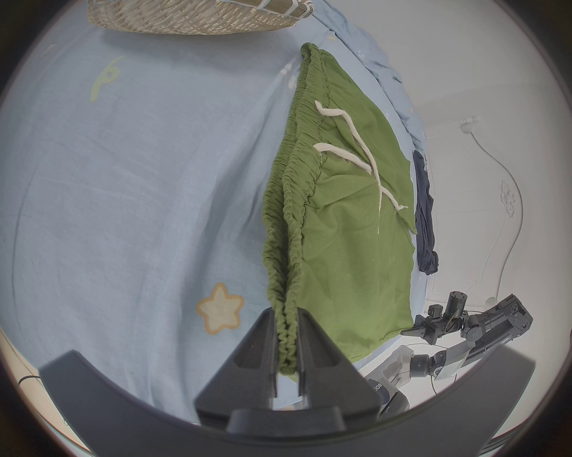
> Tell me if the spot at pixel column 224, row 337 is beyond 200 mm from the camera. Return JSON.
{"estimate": false}
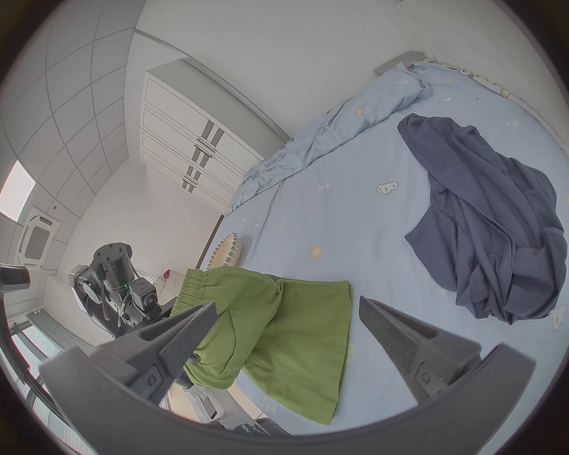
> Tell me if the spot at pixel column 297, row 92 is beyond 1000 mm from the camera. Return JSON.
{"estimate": true}
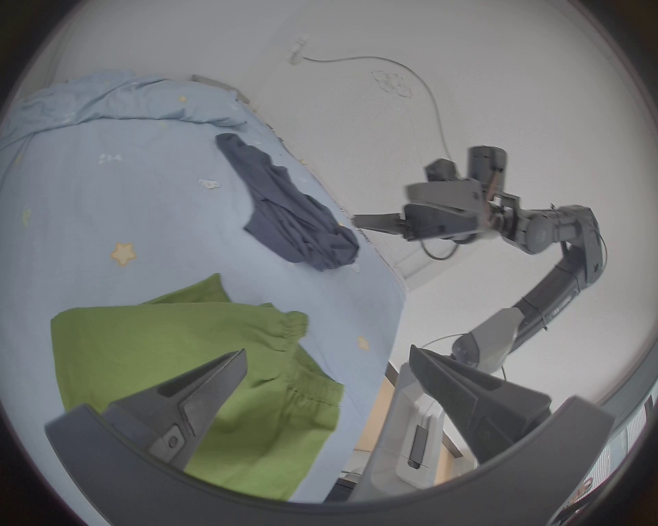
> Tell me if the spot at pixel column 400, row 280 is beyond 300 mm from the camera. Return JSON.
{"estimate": true}
